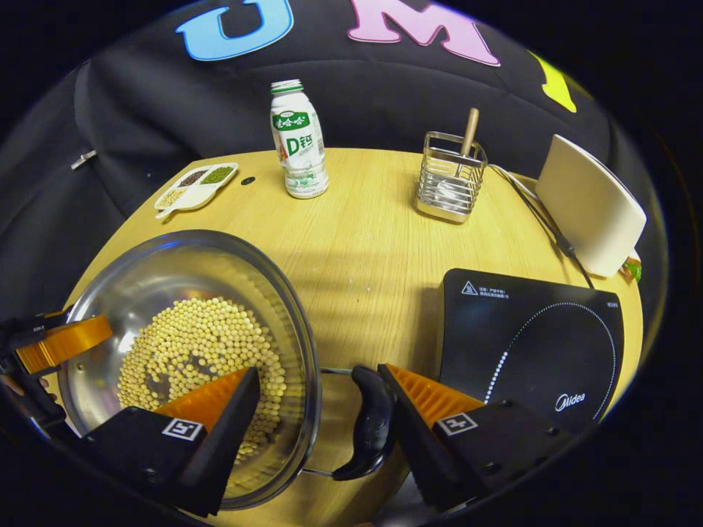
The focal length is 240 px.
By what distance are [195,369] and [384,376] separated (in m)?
0.161

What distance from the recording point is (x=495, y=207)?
32.1cm

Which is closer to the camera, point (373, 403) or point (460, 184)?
point (373, 403)

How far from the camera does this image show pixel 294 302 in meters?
0.130

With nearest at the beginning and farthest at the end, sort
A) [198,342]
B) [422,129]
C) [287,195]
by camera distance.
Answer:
[198,342] → [287,195] → [422,129]

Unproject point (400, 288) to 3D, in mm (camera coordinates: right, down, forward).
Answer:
(49, 27, 228)

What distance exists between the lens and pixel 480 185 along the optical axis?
9.58 inches

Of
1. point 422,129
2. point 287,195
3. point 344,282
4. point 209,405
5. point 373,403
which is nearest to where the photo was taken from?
point 209,405

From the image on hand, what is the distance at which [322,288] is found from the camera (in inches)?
9.03

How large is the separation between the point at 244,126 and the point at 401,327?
639mm

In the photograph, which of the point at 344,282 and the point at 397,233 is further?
the point at 397,233

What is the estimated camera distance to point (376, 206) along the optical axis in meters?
0.318

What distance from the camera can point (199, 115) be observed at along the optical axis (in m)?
0.407

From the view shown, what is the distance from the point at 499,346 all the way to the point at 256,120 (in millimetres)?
689

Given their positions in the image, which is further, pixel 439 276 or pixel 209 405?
pixel 439 276

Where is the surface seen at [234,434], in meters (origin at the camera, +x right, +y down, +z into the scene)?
(-0.049, 0.089, 0.069)

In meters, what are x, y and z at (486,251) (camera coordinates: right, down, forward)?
(0.171, -0.018, 0.259)

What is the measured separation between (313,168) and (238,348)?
0.270 meters

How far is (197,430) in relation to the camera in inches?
1.99

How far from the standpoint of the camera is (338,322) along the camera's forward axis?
0.670 feet

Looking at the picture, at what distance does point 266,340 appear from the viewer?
168 millimetres

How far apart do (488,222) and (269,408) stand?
0.358m
